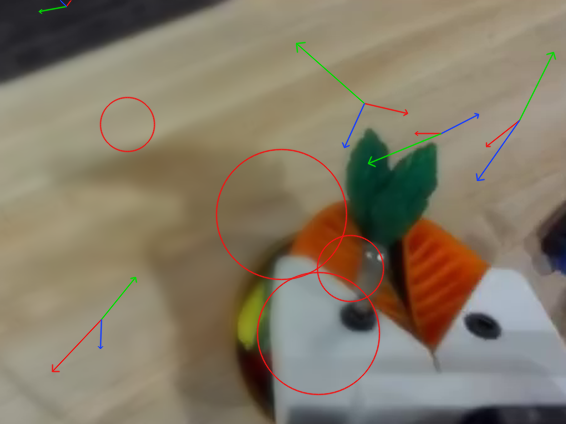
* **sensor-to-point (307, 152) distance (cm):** 40.6
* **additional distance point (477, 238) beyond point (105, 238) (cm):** 8.0
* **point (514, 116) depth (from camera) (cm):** 46.3
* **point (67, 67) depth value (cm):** 36.8
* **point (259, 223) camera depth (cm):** 38.5
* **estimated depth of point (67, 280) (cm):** 34.2
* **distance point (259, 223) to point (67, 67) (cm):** 20.4
